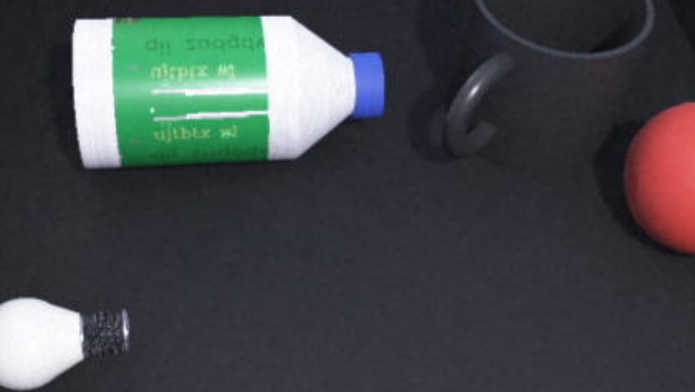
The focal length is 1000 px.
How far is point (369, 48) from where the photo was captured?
53.2cm

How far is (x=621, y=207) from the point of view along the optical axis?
47.3cm

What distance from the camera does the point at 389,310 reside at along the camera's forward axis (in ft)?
1.39

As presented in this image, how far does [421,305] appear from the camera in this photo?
42.7cm

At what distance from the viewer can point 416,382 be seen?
40.3cm

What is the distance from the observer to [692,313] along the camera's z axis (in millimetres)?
435
